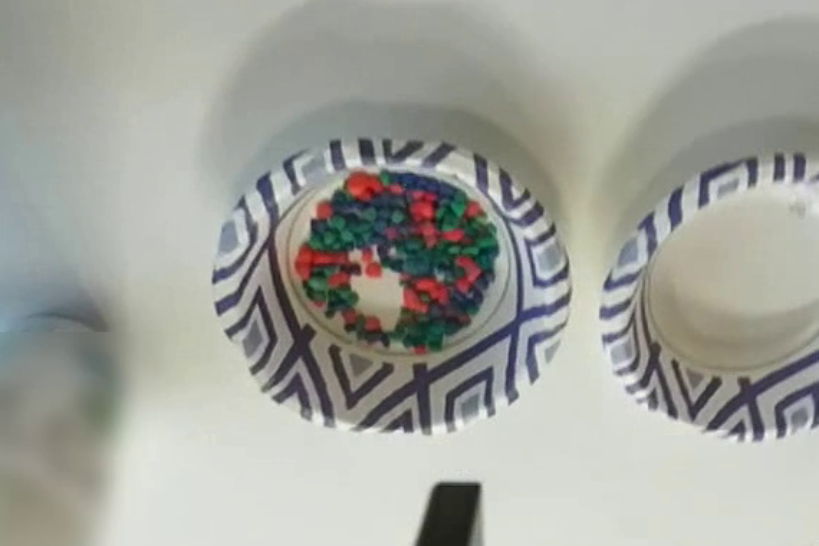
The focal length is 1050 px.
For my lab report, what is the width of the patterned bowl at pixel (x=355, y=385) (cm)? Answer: 14.9 cm.
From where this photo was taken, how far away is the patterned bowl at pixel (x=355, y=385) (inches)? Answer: 19.3 in.
